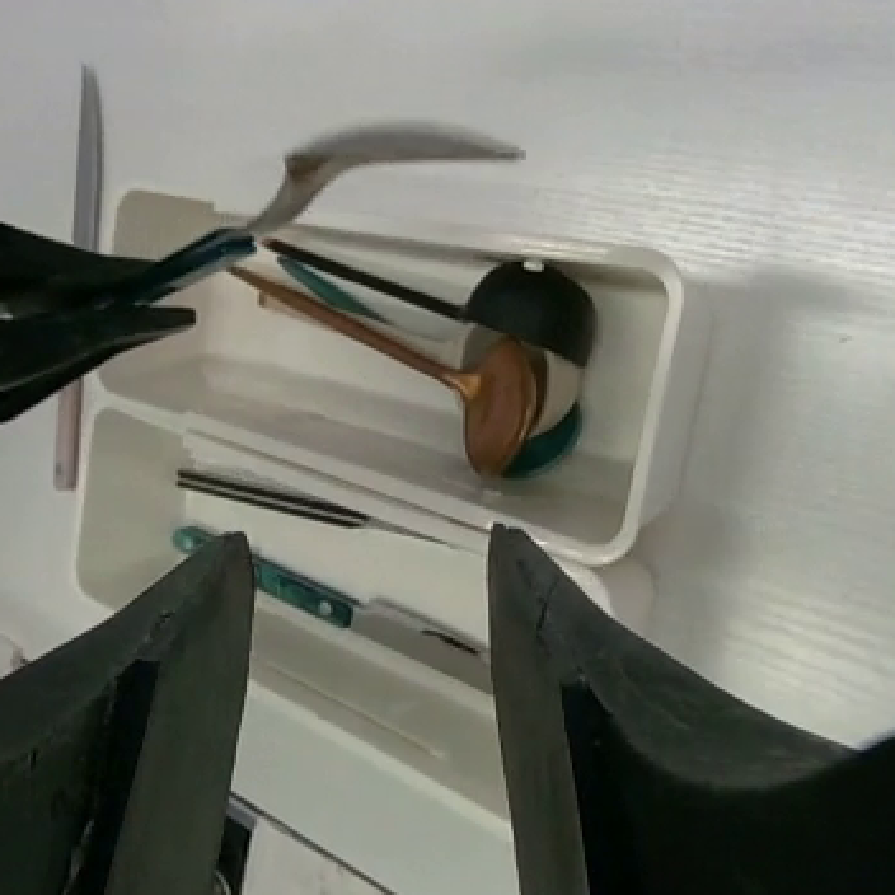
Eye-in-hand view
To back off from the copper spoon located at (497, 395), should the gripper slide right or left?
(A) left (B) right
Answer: (A)
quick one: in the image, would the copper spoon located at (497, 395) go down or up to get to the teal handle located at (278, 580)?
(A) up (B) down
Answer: (B)
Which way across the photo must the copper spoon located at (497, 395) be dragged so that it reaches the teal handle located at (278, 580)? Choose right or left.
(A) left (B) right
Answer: (A)
